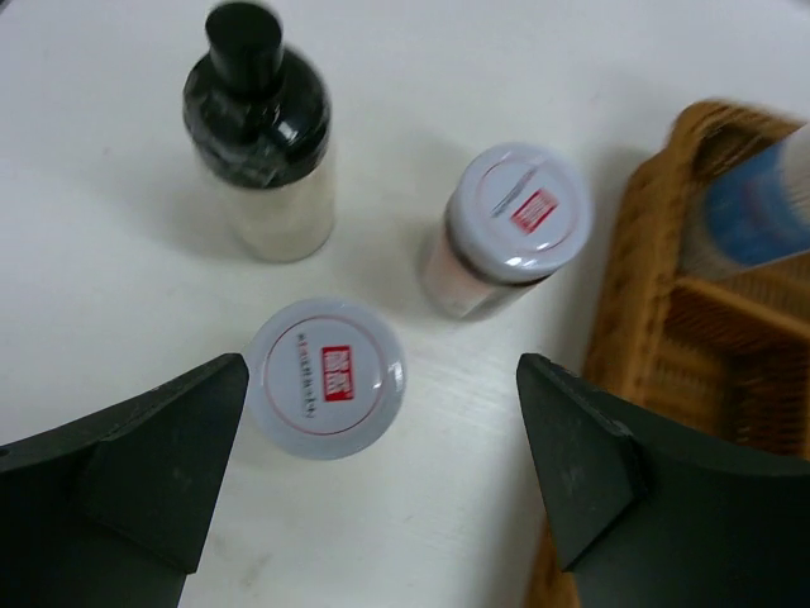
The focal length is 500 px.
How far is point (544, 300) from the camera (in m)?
0.307
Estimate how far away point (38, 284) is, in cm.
27.0
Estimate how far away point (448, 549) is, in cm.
26.4
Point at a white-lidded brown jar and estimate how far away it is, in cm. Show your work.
Pixel: (519, 214)
Endpoints: (461, 177), (539, 281)
Apparent span = sqrt((539 - 461)^2 + (281 - 177)^2) = 130 px
Physical span ≈ 5.7 cm
Depth = focal length * physical span / apparent span = 500 * 5.7 / 130 = 21.9 cm
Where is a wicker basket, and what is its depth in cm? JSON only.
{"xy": [710, 355], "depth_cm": 30.2}
